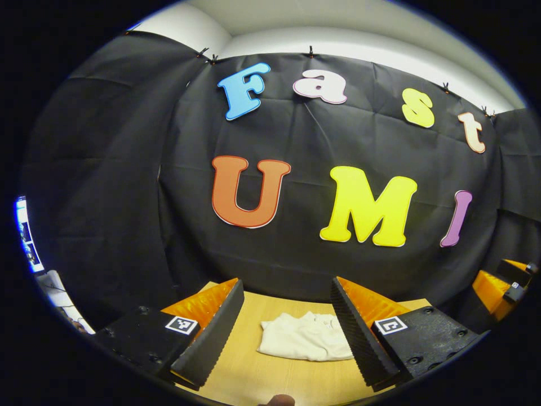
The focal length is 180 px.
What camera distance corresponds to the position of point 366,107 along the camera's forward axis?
1.349 ft

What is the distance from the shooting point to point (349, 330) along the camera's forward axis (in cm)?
7.3

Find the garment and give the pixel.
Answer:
[304,338]

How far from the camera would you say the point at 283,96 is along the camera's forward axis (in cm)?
45.0

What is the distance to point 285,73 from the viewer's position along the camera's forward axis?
443 mm

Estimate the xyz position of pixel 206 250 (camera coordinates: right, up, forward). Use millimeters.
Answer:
(-202, -163, 518)

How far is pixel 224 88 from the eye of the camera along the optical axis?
1.544 ft

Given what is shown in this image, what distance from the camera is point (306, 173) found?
0.45 metres

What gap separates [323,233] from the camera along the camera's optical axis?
17.60 inches

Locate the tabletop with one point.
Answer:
(247, 383)

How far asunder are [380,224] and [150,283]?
2.900 feet

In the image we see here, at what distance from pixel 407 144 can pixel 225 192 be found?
56.0 cm

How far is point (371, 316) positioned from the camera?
0.07 m

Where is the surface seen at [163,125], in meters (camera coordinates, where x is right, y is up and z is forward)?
(-0.393, 0.312, 0.508)

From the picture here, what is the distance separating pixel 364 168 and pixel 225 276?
547mm

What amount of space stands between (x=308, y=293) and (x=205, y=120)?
683 millimetres
